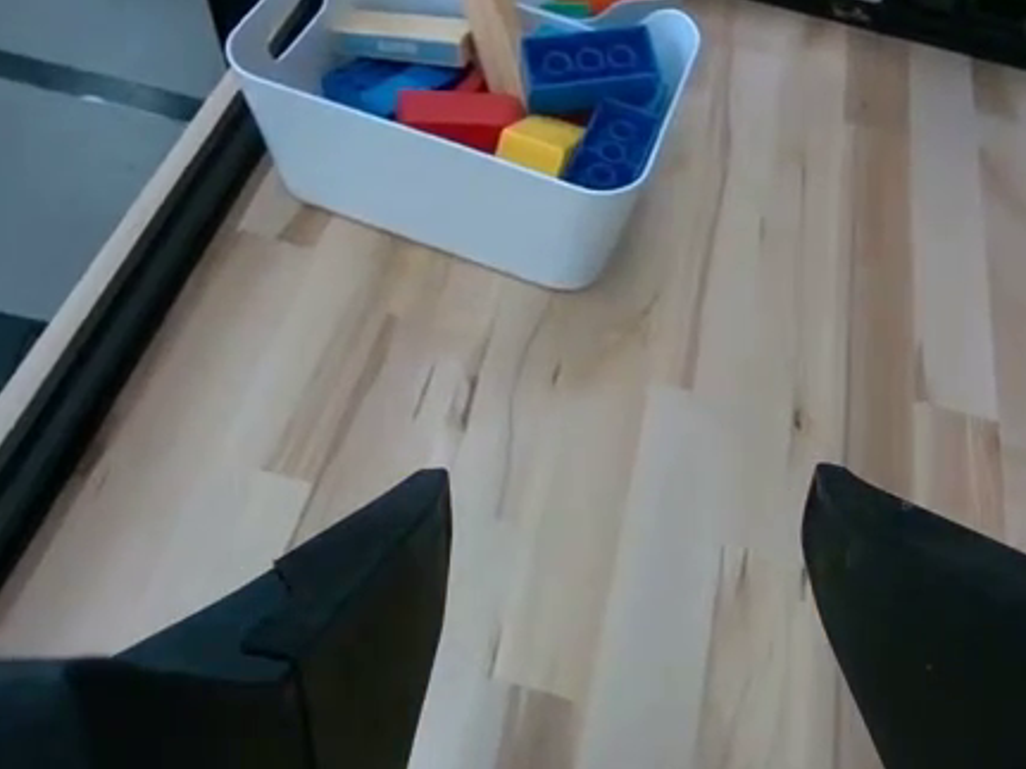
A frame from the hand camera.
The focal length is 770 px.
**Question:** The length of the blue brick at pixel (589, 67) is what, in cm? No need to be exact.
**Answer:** 6 cm.

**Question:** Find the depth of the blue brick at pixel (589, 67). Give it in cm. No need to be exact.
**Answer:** 38 cm.

